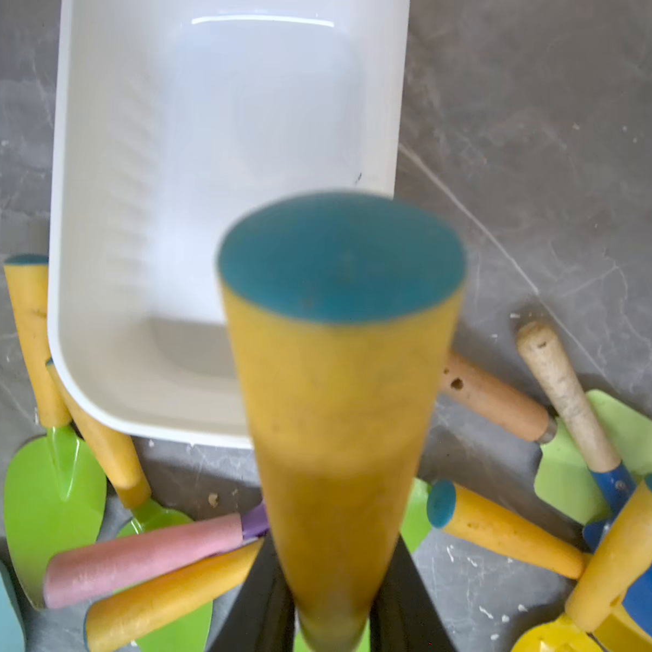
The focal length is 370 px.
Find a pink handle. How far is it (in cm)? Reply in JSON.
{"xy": [106, 566], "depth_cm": 20.0}
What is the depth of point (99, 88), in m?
0.19
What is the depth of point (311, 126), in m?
0.23
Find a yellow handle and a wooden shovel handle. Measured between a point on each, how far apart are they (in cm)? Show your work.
Yellow handle: at (23, 268), depth ≈ 21.1 cm
Wooden shovel handle: at (541, 349), depth ≈ 20.6 cm
Offset in the image plane ≈ 29.9 cm
Depth offset = 21.1 − 20.6 = 0.5 cm
Total distance = √(offset in the image plane² + depth offset²) = √(29.9² + 0.5²) = 29.9 cm
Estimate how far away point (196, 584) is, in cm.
20.0
